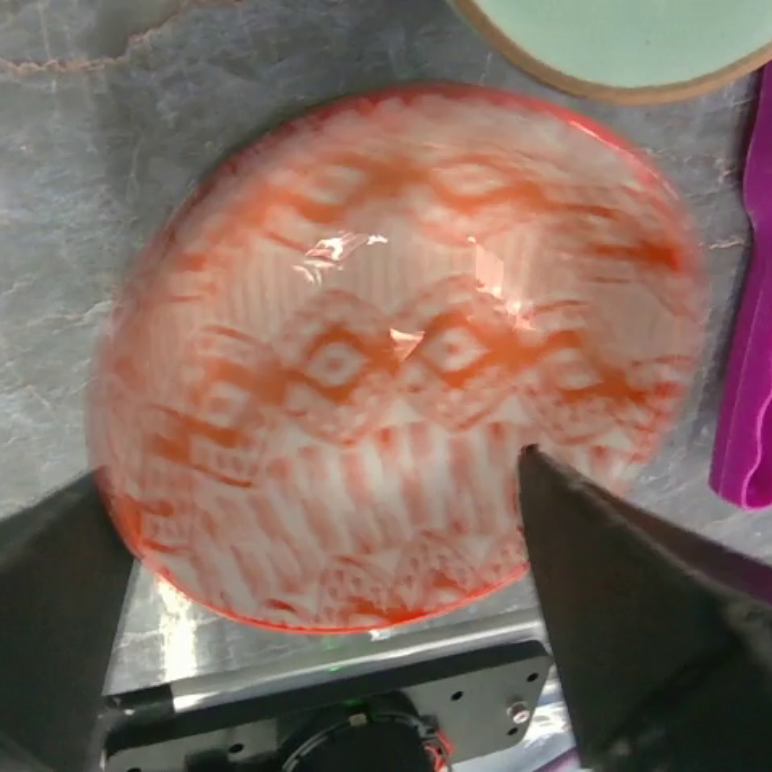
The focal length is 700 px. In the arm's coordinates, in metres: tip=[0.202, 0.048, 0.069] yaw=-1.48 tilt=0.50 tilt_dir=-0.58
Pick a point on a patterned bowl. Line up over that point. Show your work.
Patterned bowl: pixel (325, 491)
Going straight down, the gripper lands at: (262, 344)
Error right in the image ≈ 0.000 m
Error up in the image ≈ -0.010 m
Image right, in the arm's axes = (cos(yaw), sin(yaw)) = (cos(-1.48), sin(-1.48)) = (0.091, -0.996)
Image up, in the arm's axes = (-sin(yaw), cos(yaw)) = (0.996, 0.091)
Move = error right × image right + error up × image up = 0.000 × (0.091, -0.996) + (-0.010) × (0.996, 0.091) = (-0.010, -0.001) m
Goal = tip + move = (0.202, 0.048) + (-0.010, -0.001) = (0.192, 0.047) m
Length of the move = √((-0.010)² + (-0.001)²) = 0.010 m
Already lined up (within 0.02 m)? 0.010 < 0.02, so yes
